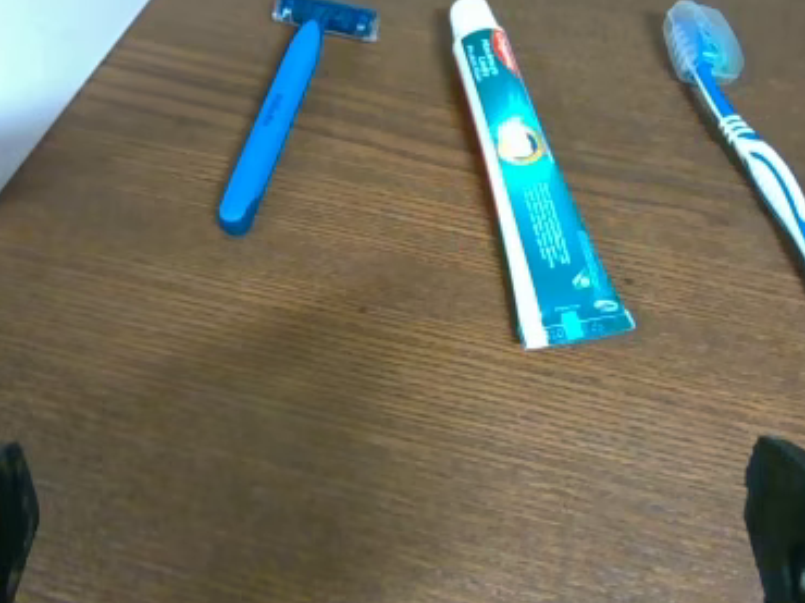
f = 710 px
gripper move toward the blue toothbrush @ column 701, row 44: 13.1 cm to the right, 1.9 cm up, 21.9 cm forward.
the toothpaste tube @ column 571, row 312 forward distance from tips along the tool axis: 11.4 cm.
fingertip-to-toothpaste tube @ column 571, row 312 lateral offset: 5.9 cm to the right.
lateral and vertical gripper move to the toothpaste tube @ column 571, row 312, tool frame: 5.9 cm to the right, 4.3 cm down.
